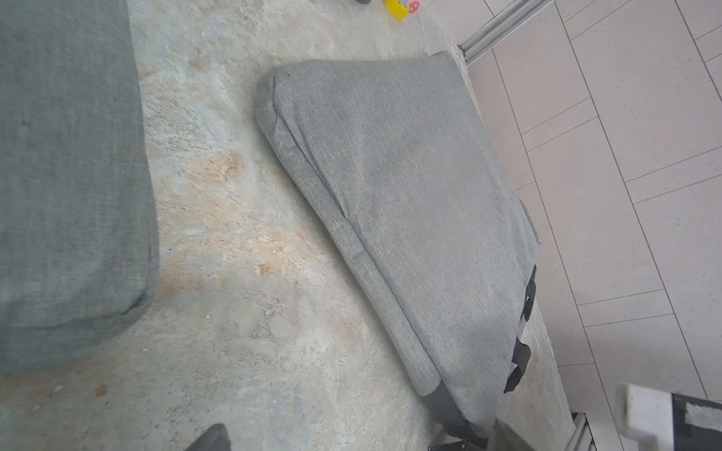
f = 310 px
Which is farther out, the point at (452, 187) or the angled laptop bag @ (411, 205)?
a. the angled laptop bag @ (411, 205)
b. the point at (452, 187)
b.

What's the distance between the point at (446, 320) and the angled laptop bag @ (411, 205)?
a. 9.1 cm
b. 4.6 cm
c. 36.4 cm
d. 18.3 cm
a.

Is the point at (601, 288) out past 100 cm from the camera?
a. No
b. Yes
a.

is the point at (445, 258) nearer to camera compared to the point at (4, 234)
a. Yes
b. No
b.

